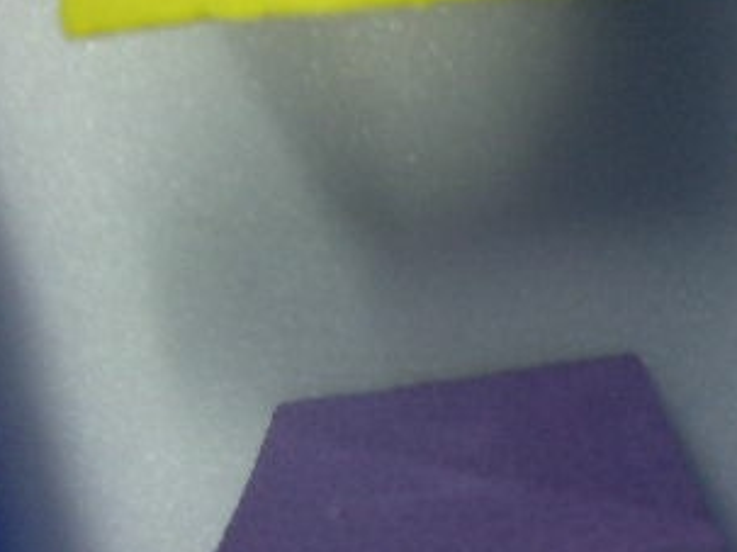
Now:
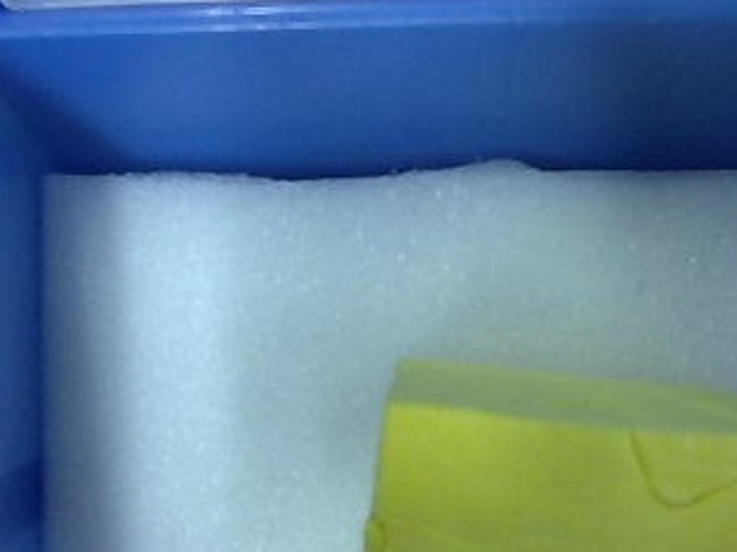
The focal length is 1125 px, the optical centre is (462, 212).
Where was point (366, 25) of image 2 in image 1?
out of view
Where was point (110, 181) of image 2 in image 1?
out of view
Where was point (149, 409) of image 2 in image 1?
out of view
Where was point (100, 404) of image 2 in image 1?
out of view
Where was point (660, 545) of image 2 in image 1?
out of view
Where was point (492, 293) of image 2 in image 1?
out of view
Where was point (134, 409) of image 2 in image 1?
out of view
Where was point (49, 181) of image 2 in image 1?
out of view
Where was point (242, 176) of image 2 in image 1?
out of view
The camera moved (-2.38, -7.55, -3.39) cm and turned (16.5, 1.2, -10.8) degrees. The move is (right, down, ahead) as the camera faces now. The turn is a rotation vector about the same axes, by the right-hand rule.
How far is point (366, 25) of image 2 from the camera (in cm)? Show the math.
In image 1: out of view, so can't triangulate
Depth ≈ 17.3 cm
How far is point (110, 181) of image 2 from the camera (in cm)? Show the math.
In image 1: out of view, so can't triangulate
Depth ≈ 20.7 cm
